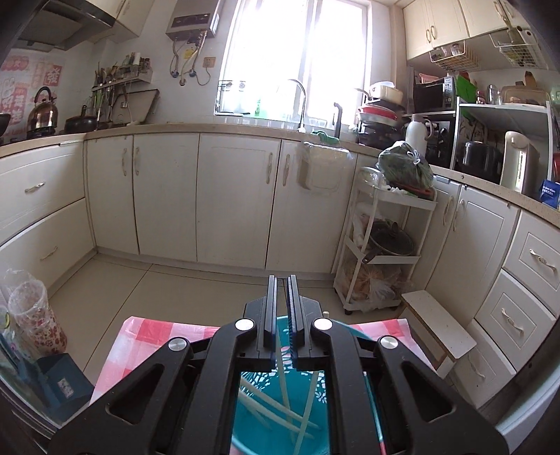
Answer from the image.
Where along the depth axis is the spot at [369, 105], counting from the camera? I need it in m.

~1.10 m

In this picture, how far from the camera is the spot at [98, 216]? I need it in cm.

~94 cm

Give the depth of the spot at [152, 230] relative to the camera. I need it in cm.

~101 cm

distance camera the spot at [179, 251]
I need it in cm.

~107 cm

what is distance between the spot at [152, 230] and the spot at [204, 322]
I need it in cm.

~56 cm

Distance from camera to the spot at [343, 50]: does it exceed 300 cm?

no

